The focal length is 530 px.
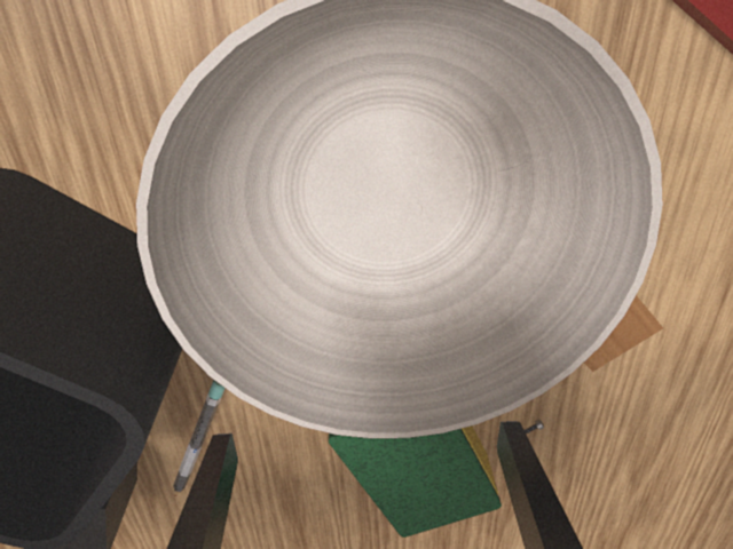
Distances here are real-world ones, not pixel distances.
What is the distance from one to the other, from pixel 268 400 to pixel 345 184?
92 millimetres

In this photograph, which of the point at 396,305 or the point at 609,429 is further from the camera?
the point at 609,429

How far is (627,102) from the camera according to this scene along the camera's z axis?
14.8 cm

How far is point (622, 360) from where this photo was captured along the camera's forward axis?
28.4 centimetres

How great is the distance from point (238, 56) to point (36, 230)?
110 mm

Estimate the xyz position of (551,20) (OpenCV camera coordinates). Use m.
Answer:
(0.047, -0.065, 0.136)

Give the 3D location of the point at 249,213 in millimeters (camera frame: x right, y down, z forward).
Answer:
(-47, -24, 212)

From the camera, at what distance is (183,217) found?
0.602 ft

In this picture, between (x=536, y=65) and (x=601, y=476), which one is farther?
(x=601, y=476)

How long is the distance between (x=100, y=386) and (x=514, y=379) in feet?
0.498

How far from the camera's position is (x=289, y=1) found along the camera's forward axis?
0.131 meters

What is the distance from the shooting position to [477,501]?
285mm

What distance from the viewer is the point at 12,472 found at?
218 millimetres

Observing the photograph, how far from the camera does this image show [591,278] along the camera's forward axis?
0.199m

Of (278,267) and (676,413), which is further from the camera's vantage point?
(676,413)

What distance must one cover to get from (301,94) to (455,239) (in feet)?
0.299

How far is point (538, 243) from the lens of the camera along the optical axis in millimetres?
217
